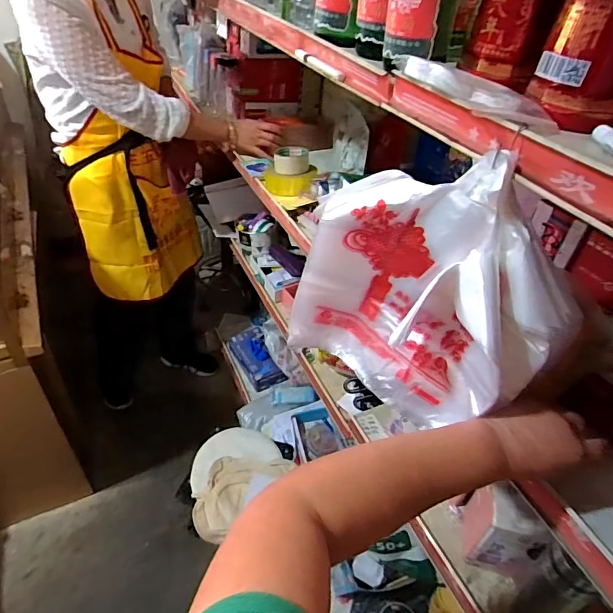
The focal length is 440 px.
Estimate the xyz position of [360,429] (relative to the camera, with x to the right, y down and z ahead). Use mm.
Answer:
(104, 234, 848)

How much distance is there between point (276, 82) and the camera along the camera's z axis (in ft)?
4.45

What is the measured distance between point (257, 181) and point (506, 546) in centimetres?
89.2

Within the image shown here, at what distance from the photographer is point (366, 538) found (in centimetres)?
31.7

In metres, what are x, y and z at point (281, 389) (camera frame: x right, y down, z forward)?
(-0.089, 0.298, 1.592)

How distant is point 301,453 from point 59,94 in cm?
111.5

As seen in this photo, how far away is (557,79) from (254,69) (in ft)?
3.73

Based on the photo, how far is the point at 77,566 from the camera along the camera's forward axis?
1.23 meters

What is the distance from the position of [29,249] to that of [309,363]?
0.85 meters

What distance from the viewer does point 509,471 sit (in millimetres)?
369

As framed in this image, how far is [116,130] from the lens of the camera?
3.778 ft

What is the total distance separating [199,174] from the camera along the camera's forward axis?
1.71 metres

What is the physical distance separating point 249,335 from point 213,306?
448 mm

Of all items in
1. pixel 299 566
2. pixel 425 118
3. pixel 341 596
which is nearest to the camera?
pixel 299 566

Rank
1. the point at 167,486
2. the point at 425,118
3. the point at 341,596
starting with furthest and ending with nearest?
the point at 167,486, the point at 341,596, the point at 425,118

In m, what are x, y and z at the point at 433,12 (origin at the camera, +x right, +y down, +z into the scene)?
(0.128, -0.298, 0.450)

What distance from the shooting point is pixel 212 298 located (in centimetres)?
209.4

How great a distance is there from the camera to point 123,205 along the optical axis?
121.8cm

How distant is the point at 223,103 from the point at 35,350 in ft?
3.00

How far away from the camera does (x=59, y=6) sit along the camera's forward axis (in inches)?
33.26

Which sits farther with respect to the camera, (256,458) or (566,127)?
(256,458)

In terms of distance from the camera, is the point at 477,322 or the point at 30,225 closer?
the point at 477,322
